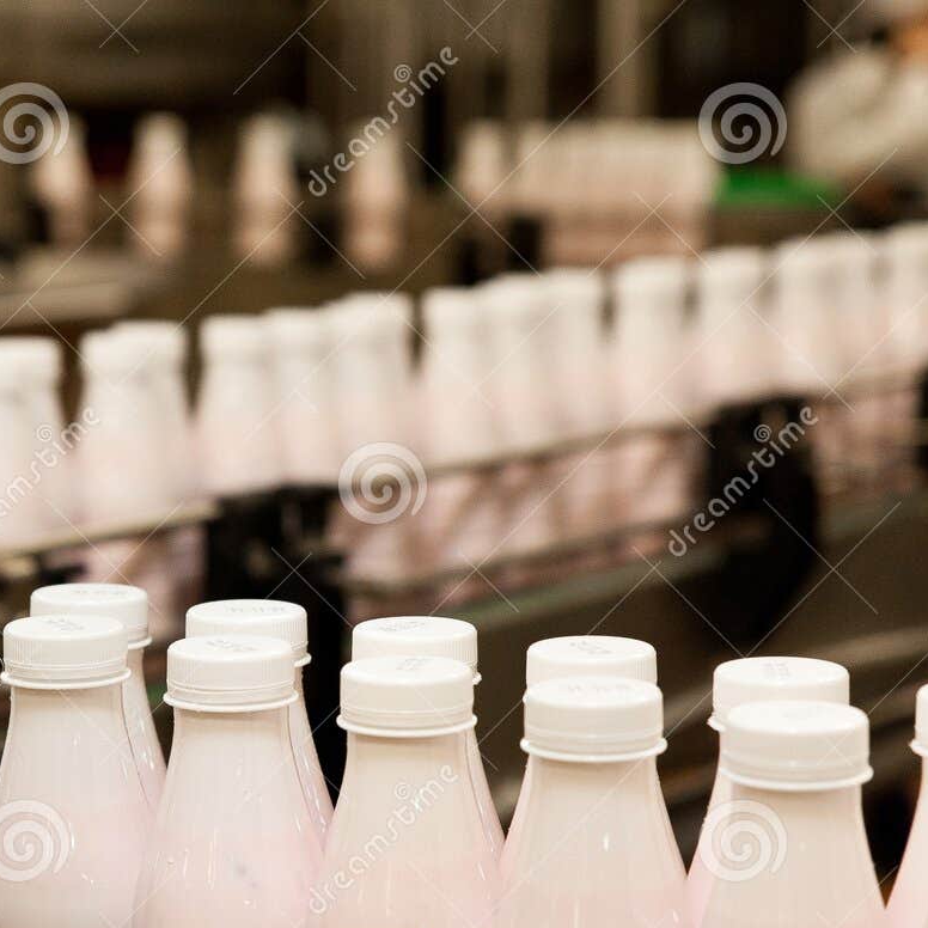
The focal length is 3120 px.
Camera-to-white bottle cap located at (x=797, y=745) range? Estimated at 837 millimetres.
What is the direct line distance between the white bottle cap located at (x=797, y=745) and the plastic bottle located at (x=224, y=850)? Around 172 millimetres.
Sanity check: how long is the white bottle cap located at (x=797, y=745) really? Around 39 millimetres, longest side.
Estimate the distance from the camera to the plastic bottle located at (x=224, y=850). 910 millimetres.
